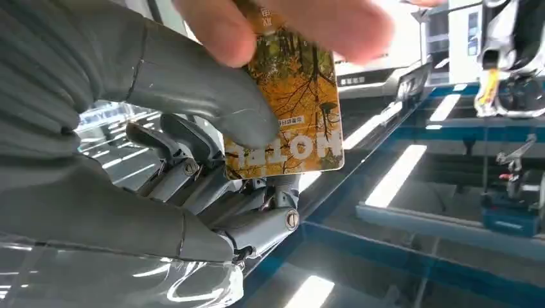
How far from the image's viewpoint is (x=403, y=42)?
635.5 centimetres

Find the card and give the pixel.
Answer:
(292, 109)

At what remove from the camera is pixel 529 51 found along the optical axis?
1.291 m

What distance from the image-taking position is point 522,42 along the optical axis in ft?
4.225
